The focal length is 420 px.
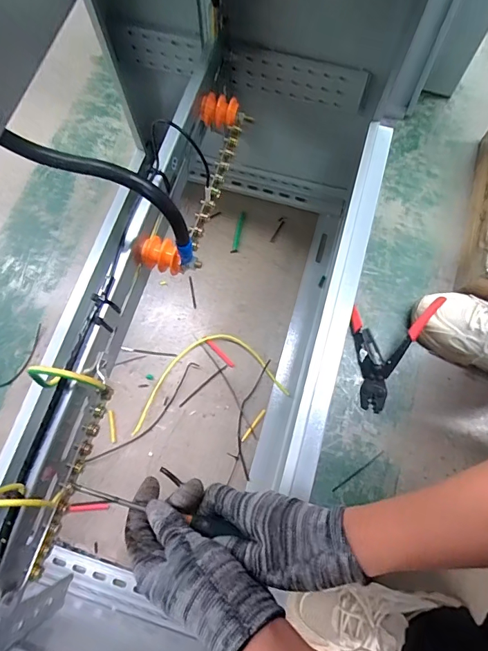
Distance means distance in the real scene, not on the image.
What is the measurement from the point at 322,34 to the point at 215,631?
2.497 feet

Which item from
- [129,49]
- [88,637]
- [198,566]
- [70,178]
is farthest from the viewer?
[70,178]

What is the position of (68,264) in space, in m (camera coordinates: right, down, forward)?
(-0.304, -0.106, 0.718)

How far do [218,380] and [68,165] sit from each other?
0.401 meters

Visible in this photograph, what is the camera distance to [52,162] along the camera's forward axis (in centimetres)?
32.0

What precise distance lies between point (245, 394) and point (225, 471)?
0.117 meters

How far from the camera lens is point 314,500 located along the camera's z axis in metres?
0.597

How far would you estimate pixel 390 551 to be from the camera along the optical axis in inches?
11.48

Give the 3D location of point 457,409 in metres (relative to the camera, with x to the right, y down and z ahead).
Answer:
(0.327, 0.128, 0.635)

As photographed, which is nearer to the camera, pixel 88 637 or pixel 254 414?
pixel 88 637

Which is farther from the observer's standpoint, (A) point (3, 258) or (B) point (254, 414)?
(A) point (3, 258)

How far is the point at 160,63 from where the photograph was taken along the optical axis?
565 mm

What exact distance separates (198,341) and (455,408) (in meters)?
0.412

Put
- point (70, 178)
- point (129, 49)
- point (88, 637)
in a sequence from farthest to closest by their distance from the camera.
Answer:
point (70, 178)
point (129, 49)
point (88, 637)

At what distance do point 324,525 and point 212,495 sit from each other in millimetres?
98

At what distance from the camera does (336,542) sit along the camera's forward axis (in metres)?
0.296

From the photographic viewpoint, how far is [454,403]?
0.640 meters

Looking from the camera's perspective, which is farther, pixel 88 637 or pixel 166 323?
pixel 166 323

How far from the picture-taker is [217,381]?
64.9 centimetres

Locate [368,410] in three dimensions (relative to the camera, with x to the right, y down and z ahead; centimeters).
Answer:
(19.0, 13.0, 63.5)

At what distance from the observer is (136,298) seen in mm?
430

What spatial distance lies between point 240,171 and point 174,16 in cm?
26.9

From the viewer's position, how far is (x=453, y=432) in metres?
0.623
